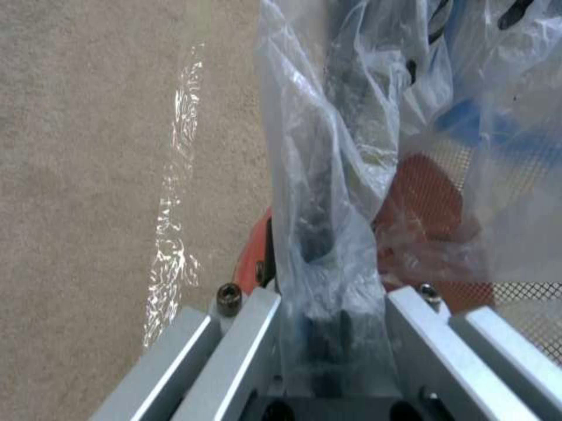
[request] From the camera's viewpoint, is the spot at (53,207) closer in than the spot at (92,70)? (yes/no)
[reply] yes
[request] What is the true 3D distance from the spot at (405,330) to the spot at (92,70)?
[reply] They're about 0.53 m apart.
[request] how far away is the spot at (53,207) from the spot at (419,347)
[reply] Somewhere around 0.45 m.
[request] Tell me if the spot at (405,330) is beyond 0.2 m from the camera. (yes/no)
[reply] no
[request] Is the spot at (113,121) nearer the camera than the spot at (419,347), or is it the reverse?
[reply] The spot at (419,347), it seems.
[request] Depth estimate for the spot at (140,233), please.
[reply] 0.39 m from the camera.
[request] What depth would a depth sensor at the camera report for the spot at (196,205)?
[reply] I'd say 0.43 m.
